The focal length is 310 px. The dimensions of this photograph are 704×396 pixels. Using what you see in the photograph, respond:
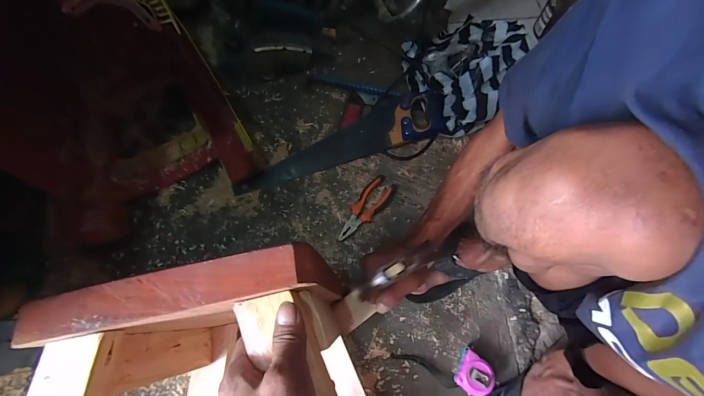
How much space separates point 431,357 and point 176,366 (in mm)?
402

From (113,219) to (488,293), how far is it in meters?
0.75

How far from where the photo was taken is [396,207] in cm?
64.8

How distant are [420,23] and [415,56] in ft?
0.52

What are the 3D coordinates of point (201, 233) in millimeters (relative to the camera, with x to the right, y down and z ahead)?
(-306, 73, 623)

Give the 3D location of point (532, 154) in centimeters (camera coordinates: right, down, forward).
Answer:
(12.5, -3.0, 21.2)

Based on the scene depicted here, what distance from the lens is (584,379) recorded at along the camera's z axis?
36.8 cm

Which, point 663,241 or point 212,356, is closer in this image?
point 663,241

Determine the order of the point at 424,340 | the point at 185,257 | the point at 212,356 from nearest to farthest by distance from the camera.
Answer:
the point at 212,356, the point at 424,340, the point at 185,257

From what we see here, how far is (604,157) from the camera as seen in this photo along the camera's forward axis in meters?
0.18

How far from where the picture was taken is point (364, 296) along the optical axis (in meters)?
0.30

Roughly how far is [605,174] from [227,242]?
60.3cm

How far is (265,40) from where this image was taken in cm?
68.2

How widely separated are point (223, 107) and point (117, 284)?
431mm

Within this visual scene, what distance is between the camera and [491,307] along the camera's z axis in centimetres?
57.4

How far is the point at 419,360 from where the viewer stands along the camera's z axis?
537mm

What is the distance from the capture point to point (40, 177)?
54.6 centimetres

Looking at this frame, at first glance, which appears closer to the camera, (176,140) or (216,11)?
(176,140)

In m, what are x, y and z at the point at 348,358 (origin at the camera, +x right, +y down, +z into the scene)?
(-0.005, 0.259, 0.493)

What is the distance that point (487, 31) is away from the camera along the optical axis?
2.460 feet

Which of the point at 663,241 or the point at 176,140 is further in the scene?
the point at 176,140

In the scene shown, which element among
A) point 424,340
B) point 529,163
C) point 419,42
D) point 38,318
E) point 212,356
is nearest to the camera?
point 529,163

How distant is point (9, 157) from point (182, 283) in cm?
52.4
